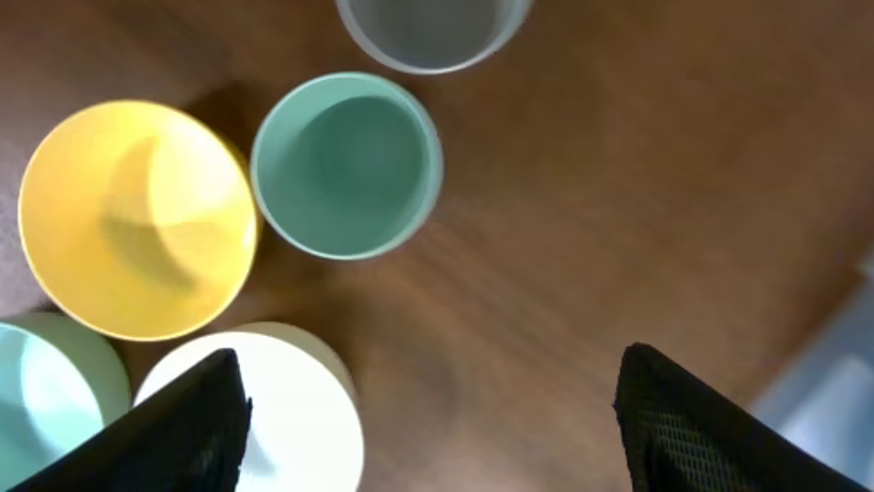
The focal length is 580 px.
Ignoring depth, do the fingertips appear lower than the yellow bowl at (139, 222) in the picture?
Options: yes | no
yes
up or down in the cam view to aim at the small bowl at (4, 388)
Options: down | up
down
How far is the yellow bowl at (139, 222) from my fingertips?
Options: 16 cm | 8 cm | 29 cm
29 cm
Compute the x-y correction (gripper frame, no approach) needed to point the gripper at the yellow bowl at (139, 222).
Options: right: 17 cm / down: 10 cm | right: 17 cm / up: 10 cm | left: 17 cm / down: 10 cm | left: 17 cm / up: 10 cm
left: 17 cm / down: 10 cm
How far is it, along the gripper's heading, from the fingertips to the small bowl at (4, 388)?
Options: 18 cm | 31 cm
18 cm
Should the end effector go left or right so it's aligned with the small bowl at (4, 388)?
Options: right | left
left
